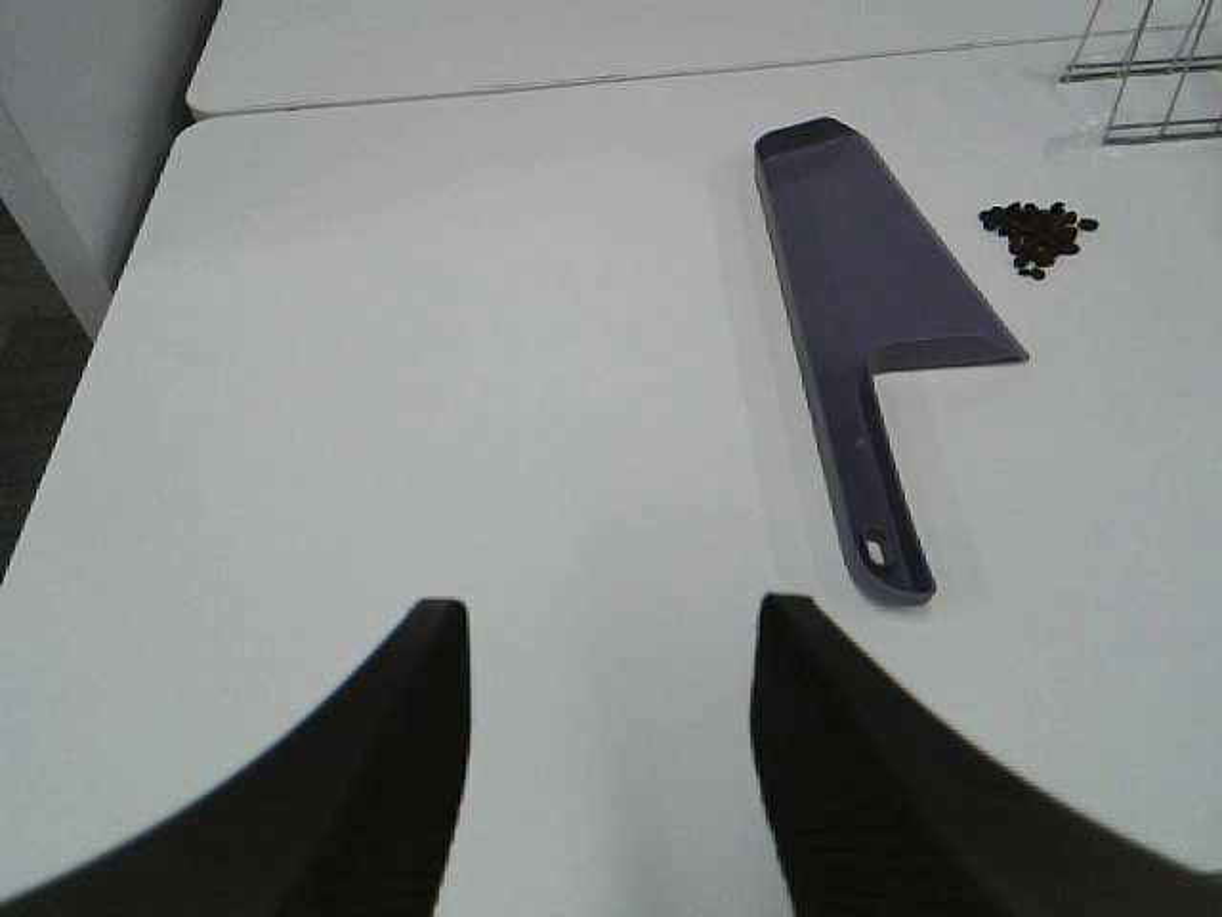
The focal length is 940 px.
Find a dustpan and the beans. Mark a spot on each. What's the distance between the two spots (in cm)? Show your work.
Dustpan: pixel (869, 287), depth ≈ 53.5 cm
Beans: pixel (1035, 234), depth ≈ 55.9 cm
Offset across the image ≈ 10.9 cm
Depth offset = 55.9 - 53.5 = 2.4 cm
Distance = sqrt(offset across the image^2 + depth offset^2) = sqrt(10.9^2 + 2.4^2) = 11.2 cm
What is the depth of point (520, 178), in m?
0.626
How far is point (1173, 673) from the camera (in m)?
0.379
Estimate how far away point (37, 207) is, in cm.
55.4
